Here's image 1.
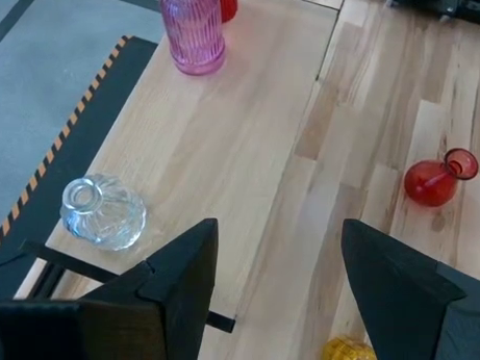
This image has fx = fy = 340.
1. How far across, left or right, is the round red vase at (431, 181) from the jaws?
right by 229 millimetres
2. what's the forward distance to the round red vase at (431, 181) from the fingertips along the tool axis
329 millimetres
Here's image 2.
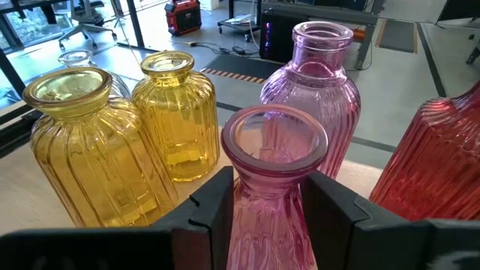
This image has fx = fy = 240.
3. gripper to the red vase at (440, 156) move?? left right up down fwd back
right by 92 millimetres, up by 0 millimetres, forward by 20 millimetres
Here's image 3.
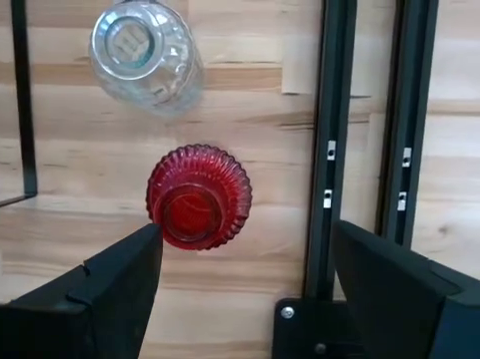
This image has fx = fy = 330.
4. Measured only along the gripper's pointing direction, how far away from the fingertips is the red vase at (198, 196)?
36 millimetres
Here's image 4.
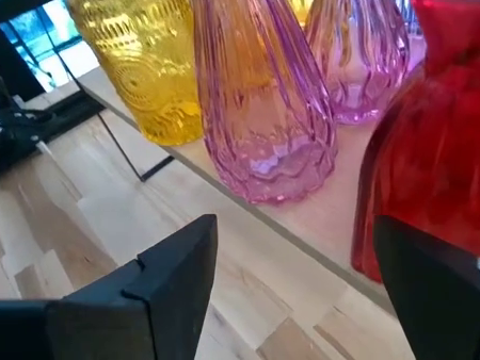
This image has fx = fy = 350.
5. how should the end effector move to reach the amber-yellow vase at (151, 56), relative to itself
left by 78 millimetres, up by 47 millimetres, forward by 111 millimetres
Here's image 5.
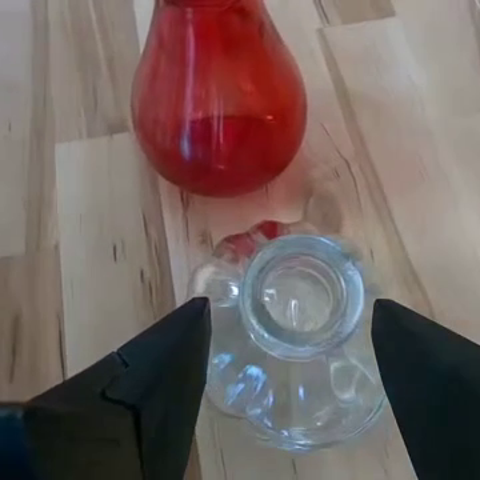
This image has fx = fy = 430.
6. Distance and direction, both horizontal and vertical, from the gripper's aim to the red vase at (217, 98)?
left by 23 millimetres, up by 52 millimetres
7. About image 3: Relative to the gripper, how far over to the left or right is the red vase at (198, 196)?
left by 19 millimetres
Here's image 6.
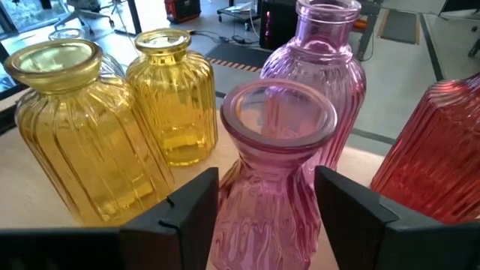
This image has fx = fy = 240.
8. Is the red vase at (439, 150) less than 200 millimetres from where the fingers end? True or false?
true
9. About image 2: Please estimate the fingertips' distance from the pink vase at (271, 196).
18 millimetres
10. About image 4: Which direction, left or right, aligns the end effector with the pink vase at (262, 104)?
left
